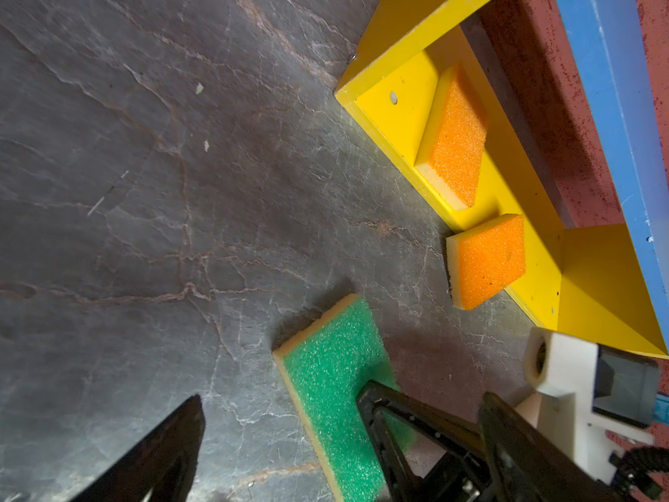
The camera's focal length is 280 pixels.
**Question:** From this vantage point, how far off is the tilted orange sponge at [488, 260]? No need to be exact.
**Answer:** 29 centimetres

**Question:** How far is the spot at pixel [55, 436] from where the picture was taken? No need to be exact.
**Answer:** 12 centimetres

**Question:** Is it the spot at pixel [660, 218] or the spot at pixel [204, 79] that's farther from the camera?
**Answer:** the spot at pixel [660, 218]

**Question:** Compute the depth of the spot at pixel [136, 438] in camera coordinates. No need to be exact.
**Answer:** 13 centimetres

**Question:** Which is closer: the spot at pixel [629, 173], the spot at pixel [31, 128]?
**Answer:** the spot at pixel [31, 128]

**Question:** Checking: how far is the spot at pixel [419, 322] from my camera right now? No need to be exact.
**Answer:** 26 centimetres

